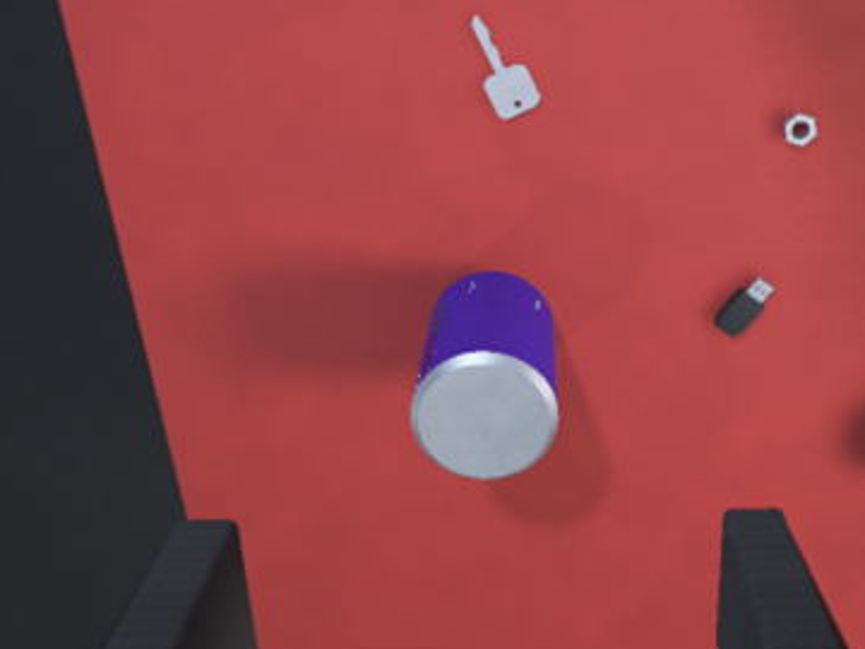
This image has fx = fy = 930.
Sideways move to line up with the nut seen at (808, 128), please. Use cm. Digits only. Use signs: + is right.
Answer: 15.8
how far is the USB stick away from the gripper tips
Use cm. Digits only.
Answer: 43.8
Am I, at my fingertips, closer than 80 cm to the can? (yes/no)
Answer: Yes.
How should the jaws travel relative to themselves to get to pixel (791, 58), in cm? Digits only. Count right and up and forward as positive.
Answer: [14.6, 0.9, 40.3]
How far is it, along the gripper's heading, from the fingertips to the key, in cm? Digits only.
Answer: 39.8
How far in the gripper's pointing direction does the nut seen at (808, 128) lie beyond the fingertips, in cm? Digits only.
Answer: 39.9
